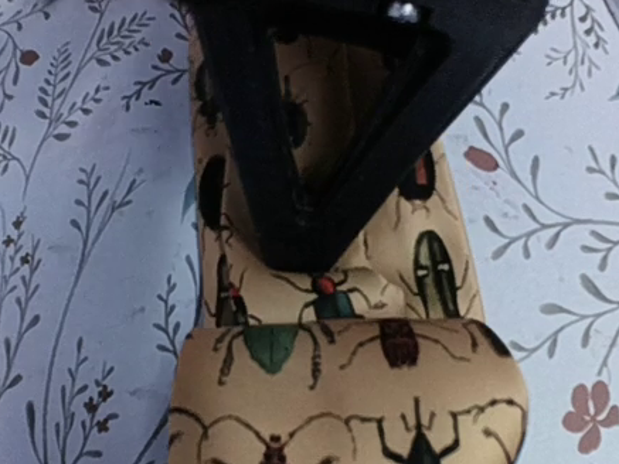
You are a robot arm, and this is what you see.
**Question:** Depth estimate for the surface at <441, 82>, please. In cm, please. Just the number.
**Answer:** 7.7

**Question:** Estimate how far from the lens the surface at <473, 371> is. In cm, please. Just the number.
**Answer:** 6.9

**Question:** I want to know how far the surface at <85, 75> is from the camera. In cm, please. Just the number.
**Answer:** 15.3

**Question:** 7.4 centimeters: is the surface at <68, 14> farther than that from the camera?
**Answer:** Yes

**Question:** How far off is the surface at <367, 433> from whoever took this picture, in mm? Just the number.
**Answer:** 64

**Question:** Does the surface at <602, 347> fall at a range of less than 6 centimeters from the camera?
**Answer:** No

